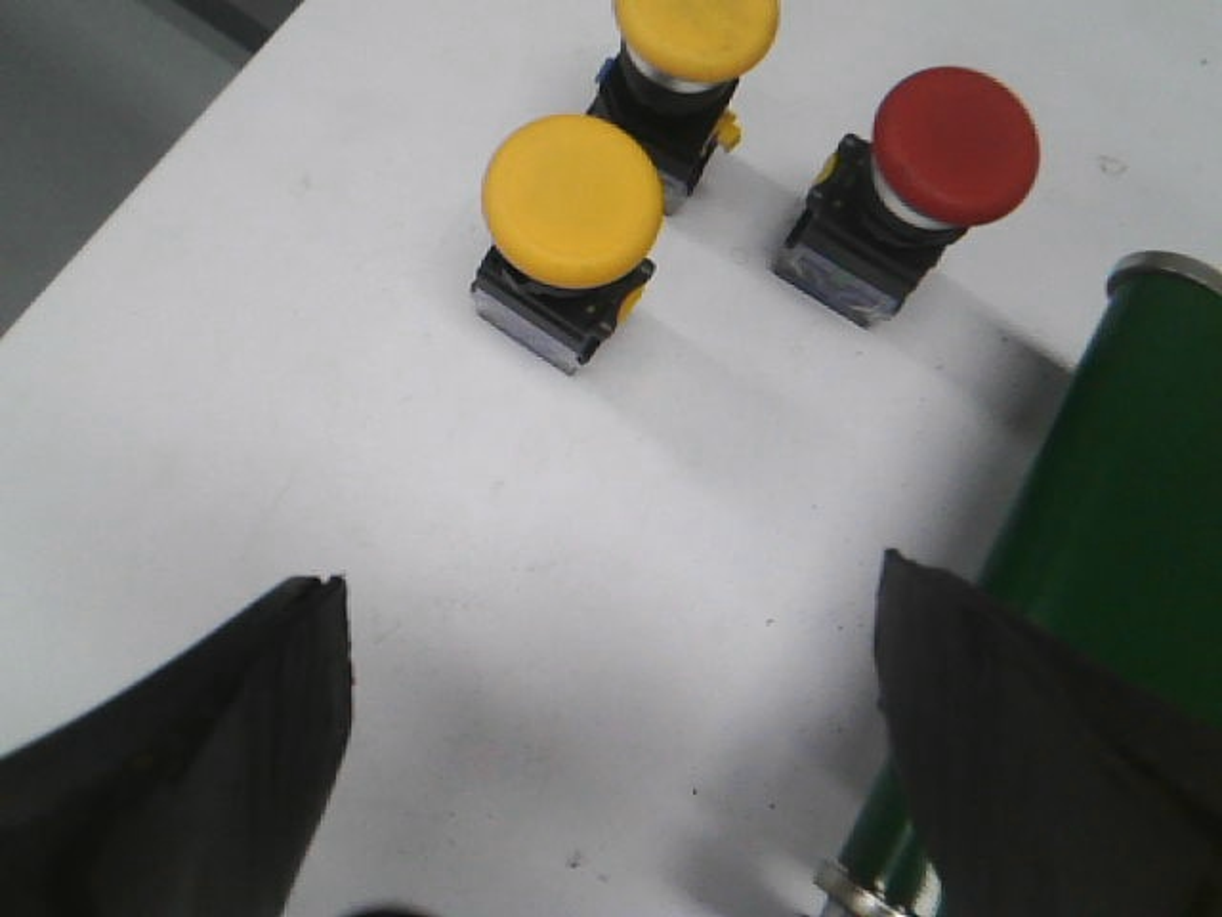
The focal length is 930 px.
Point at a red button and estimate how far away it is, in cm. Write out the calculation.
Location: (957, 142)
Endpoints: (873, 146), (1037, 146)
Span in pixels = 1037 - 873 = 164 px
True span ~ 3.8 cm
Depth = focal length * true span / span in pixels = 930 * 3.8 / 164 = 21.5 cm
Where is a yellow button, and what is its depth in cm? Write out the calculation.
Location: (569, 182)
Endpoints: (484, 201), (661, 201)
Span in pixels = 661 - 484 = 177 px
True span ~ 3.7 cm
Depth = focal length * true span / span in pixels = 930 * 3.7 / 177 = 19.4 cm
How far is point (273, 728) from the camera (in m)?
0.093
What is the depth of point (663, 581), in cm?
25.4
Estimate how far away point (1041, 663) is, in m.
0.088
